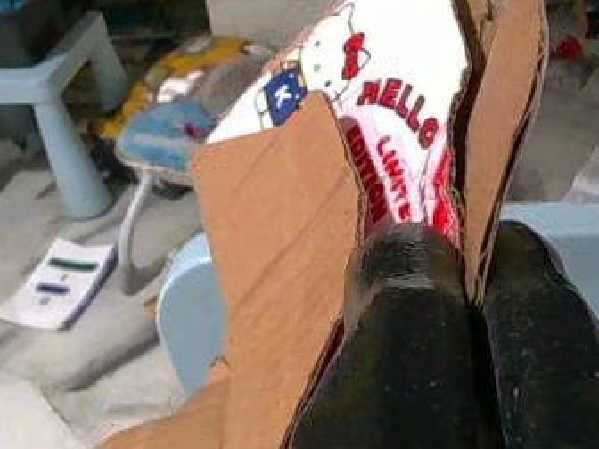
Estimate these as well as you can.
Question: Compute the depth of the surface at (82,362) in camera coordinates. Answer in a sentence.
Answer: Its depth is about 110.4 cm.

Question: What distance separates the surface at (278,84) from the camera? Answer in a sentence.
Answer: That's 18.7 cm.

Question: So how far away from us is the surface at (462,109) in this picture? Answer in a sentence.
Answer: The surface at (462,109) sits about 13.0 cm away.

